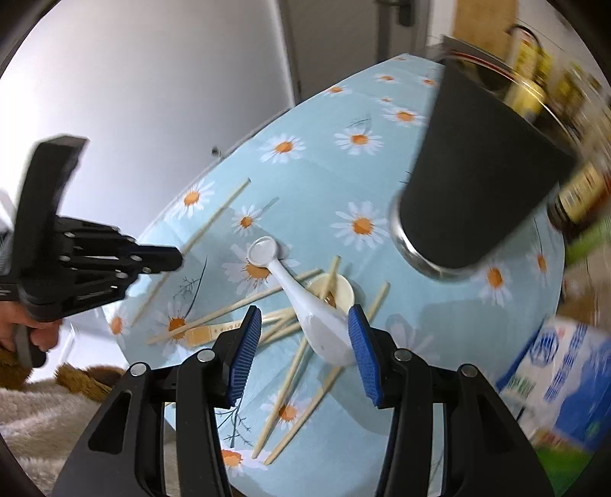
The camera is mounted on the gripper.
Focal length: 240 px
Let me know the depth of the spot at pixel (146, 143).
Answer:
approximately 97.3 cm
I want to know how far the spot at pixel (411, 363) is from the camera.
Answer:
approximately 7.2 cm
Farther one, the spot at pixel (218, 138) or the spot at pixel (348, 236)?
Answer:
the spot at pixel (218, 138)
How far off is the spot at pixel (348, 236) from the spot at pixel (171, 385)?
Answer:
approximately 18.9 cm
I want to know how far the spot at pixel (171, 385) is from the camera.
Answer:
approximately 6.5 cm
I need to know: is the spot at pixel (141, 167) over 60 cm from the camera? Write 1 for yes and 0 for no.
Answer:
1
